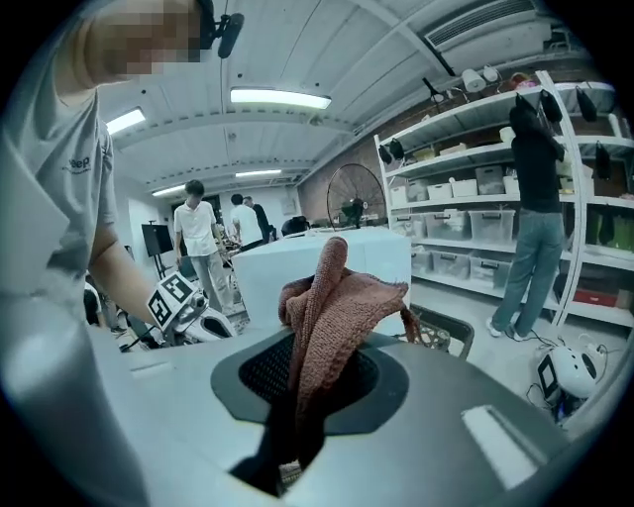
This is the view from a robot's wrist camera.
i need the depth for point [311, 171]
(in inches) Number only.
166.1
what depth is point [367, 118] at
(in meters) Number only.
2.203
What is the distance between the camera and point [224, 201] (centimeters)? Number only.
460.0
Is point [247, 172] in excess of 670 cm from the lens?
nope
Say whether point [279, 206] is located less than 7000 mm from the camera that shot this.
yep
